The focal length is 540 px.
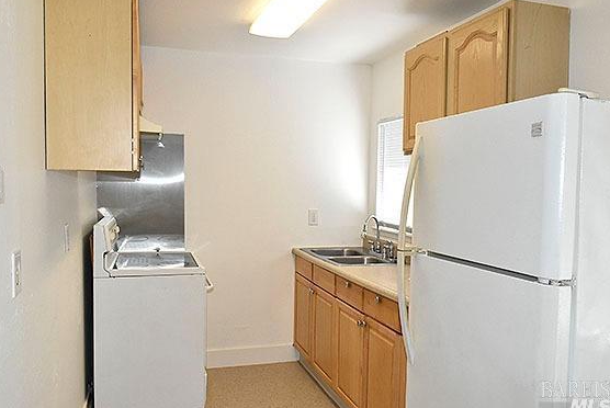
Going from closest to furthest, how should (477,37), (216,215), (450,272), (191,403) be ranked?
(450,272) → (477,37) → (191,403) → (216,215)

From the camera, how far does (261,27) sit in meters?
3.25

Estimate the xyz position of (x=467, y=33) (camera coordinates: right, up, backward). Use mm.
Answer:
(753, 789, -2502)

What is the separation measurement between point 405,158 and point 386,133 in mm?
420

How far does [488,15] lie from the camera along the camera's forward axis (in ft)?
7.75

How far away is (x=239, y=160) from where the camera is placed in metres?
4.15

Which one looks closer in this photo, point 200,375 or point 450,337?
point 450,337

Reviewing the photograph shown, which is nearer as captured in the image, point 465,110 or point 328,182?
point 465,110

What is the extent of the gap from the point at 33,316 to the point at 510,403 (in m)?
1.47

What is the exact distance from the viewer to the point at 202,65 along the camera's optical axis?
4023 millimetres

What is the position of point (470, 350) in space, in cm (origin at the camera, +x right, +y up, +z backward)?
(53, -47, -173)

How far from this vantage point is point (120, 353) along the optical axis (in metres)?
3.18

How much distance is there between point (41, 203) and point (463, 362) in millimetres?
1519

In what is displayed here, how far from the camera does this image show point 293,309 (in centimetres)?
433

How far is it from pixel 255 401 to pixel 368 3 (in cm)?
254

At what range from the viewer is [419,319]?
2.05m

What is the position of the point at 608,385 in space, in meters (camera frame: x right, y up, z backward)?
(0.85, -0.51, -1.52)

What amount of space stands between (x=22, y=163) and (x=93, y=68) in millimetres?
578

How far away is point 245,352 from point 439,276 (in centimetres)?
266

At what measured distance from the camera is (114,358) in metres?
3.17

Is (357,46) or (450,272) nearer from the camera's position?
(450,272)

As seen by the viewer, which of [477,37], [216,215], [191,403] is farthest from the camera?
[216,215]

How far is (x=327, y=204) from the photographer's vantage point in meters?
4.37
